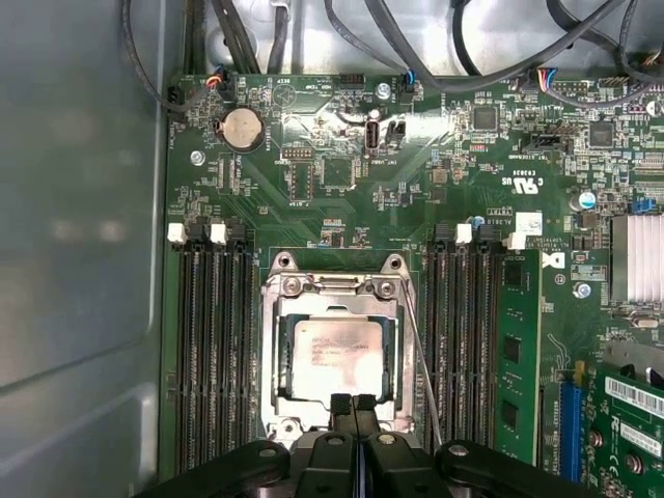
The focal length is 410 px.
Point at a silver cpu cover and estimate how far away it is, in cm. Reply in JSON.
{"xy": [337, 329], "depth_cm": 19.9}
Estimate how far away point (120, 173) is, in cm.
17.4
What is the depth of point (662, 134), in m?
0.204
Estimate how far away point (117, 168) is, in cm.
17.2
